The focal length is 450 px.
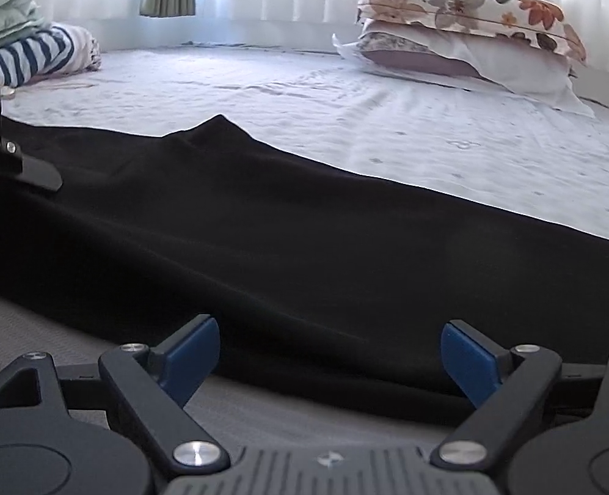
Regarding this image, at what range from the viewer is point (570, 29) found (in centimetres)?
104.8

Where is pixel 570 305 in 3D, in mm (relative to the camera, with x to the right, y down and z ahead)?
(137, 33, 207)

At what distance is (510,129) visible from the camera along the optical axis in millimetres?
718

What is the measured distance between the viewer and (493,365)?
3.75 inches

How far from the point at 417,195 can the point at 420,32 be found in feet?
3.524

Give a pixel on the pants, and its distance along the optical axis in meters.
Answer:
[337, 251], 0.237 meters

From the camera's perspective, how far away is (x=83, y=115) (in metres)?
0.566

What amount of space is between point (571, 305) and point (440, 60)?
1.190 meters

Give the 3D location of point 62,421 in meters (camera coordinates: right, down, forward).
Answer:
(-0.039, 0.029, 0.063)

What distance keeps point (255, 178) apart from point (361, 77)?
0.981 m

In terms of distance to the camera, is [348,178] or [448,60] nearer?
[348,178]

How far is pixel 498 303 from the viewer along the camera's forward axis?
0.207 meters

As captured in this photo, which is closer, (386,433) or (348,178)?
(386,433)

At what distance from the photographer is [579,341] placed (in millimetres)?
182

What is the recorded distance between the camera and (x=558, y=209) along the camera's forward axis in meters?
0.382

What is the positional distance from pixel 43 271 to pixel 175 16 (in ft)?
6.193

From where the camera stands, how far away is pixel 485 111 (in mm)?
882

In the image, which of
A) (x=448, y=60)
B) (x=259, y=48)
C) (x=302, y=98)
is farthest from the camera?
(x=259, y=48)
